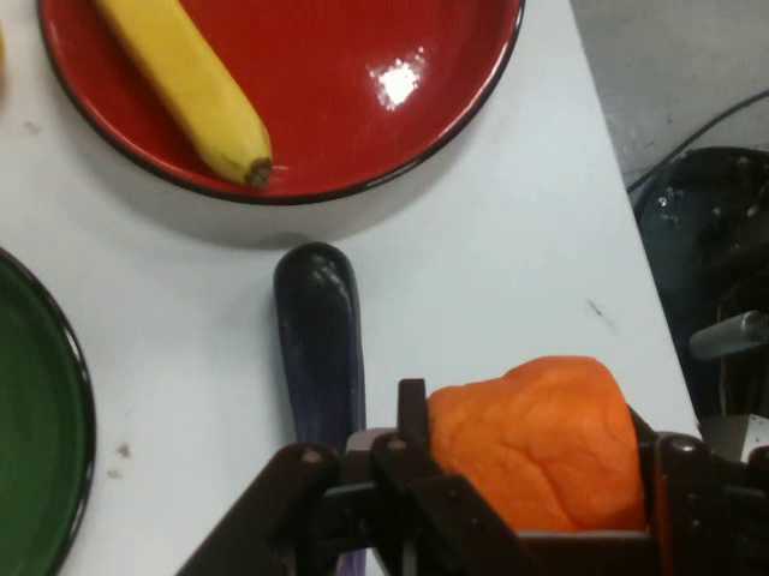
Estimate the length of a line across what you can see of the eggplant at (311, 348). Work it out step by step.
Actual size ≈ 3.9 cm
Edges: (280, 352), (361, 343)
Apparent size = √((361 - 280)² + (352 - 343)²) = 81 px
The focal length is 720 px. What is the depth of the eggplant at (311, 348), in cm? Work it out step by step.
Distance from the camera = focal length · actual size / apparent size = 720 · 3.9 / 81 = 34.7 cm
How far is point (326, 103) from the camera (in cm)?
38.6
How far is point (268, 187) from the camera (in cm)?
36.0
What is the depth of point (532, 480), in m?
0.14
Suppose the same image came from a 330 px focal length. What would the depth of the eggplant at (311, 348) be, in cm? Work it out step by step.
Distance from the camera = focal length · actual size / apparent size = 330 · 3.9 / 81 = 15.9 cm
